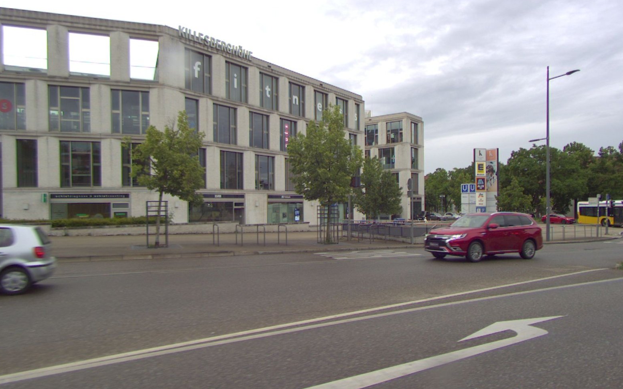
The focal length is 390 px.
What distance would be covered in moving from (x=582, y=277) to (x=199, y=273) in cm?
908

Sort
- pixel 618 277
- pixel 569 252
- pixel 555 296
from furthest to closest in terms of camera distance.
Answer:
pixel 569 252, pixel 618 277, pixel 555 296

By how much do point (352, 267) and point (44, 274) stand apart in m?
7.54

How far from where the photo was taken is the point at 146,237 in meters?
18.6

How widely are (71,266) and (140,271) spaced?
2.71 metres

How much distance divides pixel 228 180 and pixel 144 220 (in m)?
14.8

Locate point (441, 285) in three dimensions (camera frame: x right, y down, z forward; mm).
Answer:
(2669, 1810, 8242)

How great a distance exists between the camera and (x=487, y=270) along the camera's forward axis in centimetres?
1058

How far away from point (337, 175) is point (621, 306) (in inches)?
503

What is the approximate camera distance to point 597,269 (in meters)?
10.4

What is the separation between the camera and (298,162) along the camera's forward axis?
19.2 meters

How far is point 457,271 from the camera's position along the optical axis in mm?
10463

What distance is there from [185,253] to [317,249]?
540 centimetres

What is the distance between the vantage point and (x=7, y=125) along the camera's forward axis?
2756 cm

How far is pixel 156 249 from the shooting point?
14.3m

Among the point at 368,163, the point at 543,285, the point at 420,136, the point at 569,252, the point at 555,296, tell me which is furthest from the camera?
the point at 420,136

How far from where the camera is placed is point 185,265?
11858 mm

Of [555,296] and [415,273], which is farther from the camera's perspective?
[415,273]

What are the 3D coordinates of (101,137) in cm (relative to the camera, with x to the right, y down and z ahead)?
(-1591, -418, 2934)

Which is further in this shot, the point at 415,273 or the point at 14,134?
the point at 14,134

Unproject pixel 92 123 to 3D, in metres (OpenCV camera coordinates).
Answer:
(-16.48, -5.15, 29.16)

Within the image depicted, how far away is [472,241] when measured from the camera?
13.6 metres
